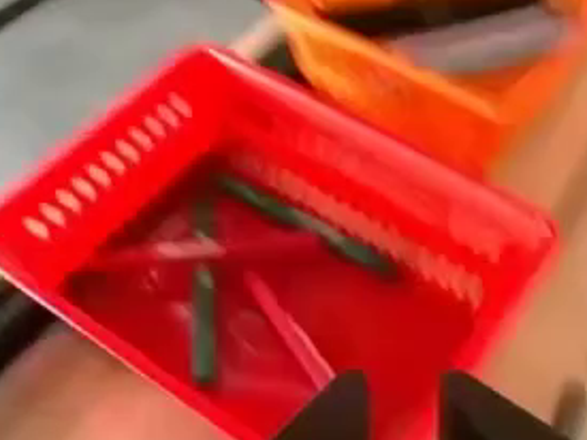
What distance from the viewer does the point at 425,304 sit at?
10.20 inches

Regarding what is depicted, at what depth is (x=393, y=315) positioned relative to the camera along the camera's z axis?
0.257 meters

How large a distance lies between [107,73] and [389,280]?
1.104 meters

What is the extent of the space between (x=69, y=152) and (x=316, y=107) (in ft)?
0.281

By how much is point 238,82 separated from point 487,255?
11.3 centimetres

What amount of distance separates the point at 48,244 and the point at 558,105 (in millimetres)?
232

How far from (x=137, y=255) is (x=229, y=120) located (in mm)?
65

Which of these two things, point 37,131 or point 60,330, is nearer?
point 60,330

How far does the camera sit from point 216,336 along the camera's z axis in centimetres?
25.6

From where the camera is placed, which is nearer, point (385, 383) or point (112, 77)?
point (385, 383)

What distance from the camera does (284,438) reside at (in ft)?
0.256

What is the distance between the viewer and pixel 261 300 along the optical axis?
0.258 metres

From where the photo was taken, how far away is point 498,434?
77 millimetres

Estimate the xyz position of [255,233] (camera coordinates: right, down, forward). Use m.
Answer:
(-0.015, 0.006, 0.282)

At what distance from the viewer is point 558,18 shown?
0.320 m

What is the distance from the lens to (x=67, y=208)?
0.811ft

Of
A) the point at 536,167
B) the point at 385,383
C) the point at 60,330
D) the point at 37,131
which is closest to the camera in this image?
the point at 385,383

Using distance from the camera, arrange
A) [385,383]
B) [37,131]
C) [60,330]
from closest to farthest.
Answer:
[385,383] → [60,330] → [37,131]

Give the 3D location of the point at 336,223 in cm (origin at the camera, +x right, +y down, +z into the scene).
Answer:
(1.8, 0.2, 27.7)

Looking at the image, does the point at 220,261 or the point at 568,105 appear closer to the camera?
the point at 220,261

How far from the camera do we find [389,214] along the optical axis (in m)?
0.258

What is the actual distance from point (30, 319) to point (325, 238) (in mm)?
113

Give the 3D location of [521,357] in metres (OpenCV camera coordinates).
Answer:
(0.085, 0.051, 0.247)
